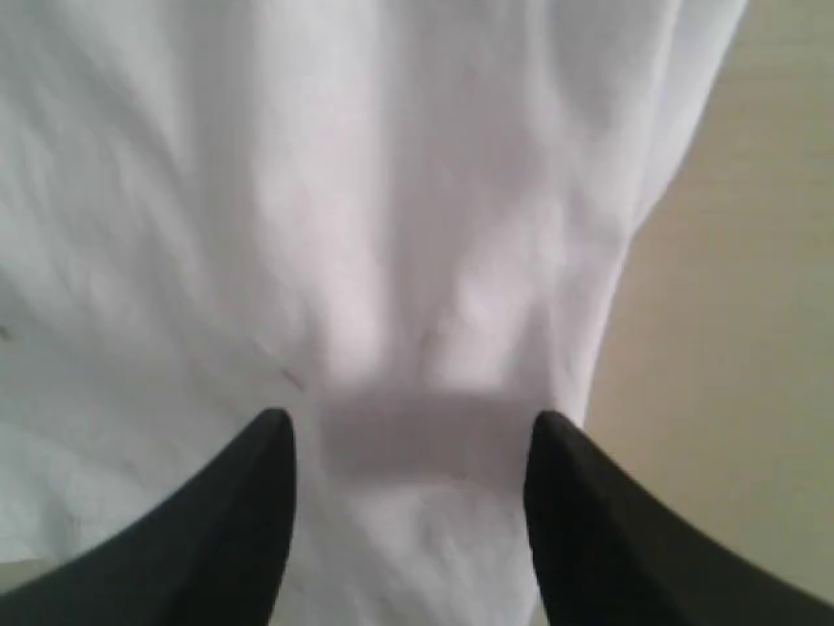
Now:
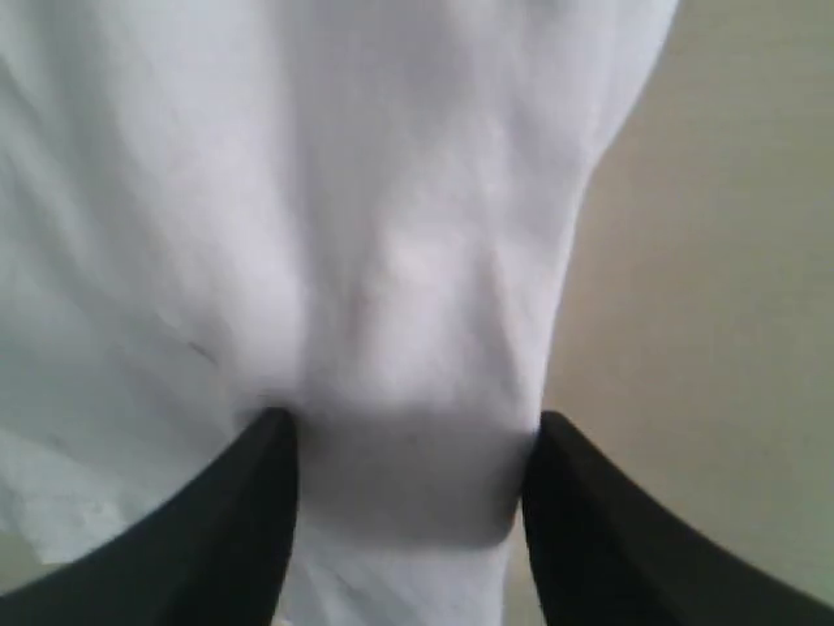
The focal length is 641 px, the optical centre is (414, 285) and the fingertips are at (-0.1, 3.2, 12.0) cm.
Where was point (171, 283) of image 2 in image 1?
[275, 317]
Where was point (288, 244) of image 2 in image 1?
[375, 291]
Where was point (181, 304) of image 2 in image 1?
[280, 335]
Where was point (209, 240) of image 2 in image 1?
[311, 285]
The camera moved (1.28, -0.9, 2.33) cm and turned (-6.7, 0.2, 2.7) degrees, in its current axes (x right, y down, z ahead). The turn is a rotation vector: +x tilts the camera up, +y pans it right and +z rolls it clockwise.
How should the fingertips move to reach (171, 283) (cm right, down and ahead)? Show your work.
Same point in image 1: (275, 317)
Lens distortion: small
With the camera's turn undone = (275, 317) rotated by (6.7, -0.2, -2.7) degrees = (272, 249)
Disparity in x = 272 - 171 = 101 px
Pixels from centre = 272 - 414 = -142 px
Depth = (focal length * move right - pixels from centre * move ahead) / disparity = (641 * 1.28 - (-142) * 2.33) / 101 = (820.48 - (-330.86)) / 101 = 1151.34 / 101 = 11.4 cm
Right of the camera = (x - centre x) * depth / focal length = (171 - 414) * 11.4 / 641 = -4.3 cm
Down from the camera = (y - centre y) * depth / focal length = (283 - 285) * 11.4 / 641 = 0.0 cm
From the fingertips = (right, down, depth) - fingertips = (-4.3, 0.0, 11.4) - (-0.1, 3.2, 12.0) = (-4.2, -3.2, -0.6) cm
Would the fingertips close on that exact spot? no
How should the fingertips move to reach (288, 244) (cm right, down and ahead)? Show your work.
Same point in image 1: (375, 291)
Lens distortion: small
With the camera's turn undone = (375, 291) rotated by (6.7, -0.2, -2.7) degrees = (371, 218)
Disparity in x = 371 - 288 = 83 px
Pixels from centre = 371 - 414 = -43 px
Depth = (focal length * move right - pixels from centre * move ahead) / disparity = (641 * 1.28 - (-43) * 2.33) / 83 = (820.48 - (-100.19)) / 83 = 920.67 / 83 = 11.1 cm
Right of the camera = (x - centre x) * depth / focal length = (288 - 414) * 11.1 / 641 = -2.2 cm
Down from the camera = (y - centre y) * depth / focal length = (244 - 285) * 11.1 / 641 = -0.7 cm
From the fingertips = (right, down, depth) - fingertips = (-2.2, -0.7, 11.1) - (-0.1, 3.2, 12.0) = (-2.1, -3.9, -0.9) cm
Would the fingertips close on that exact spot? no
